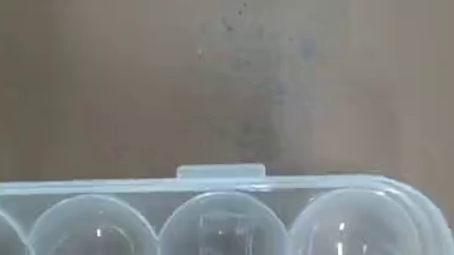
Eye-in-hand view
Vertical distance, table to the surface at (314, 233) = 0.017 m
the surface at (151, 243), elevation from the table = 0.024 m
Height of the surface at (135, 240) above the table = 0.021 m
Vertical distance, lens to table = 0.202 m
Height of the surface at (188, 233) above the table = 0.019 m
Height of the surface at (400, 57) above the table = 0.000 m
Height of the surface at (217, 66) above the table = 0.000 m
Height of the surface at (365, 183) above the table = 0.033 m
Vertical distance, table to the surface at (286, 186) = 0.034 m
